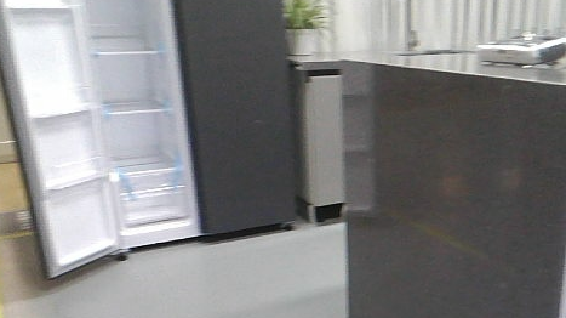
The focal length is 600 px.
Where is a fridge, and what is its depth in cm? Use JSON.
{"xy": [87, 50], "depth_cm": 236.2}
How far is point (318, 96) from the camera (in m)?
2.949
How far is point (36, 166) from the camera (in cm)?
224.0
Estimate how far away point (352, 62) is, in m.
1.483
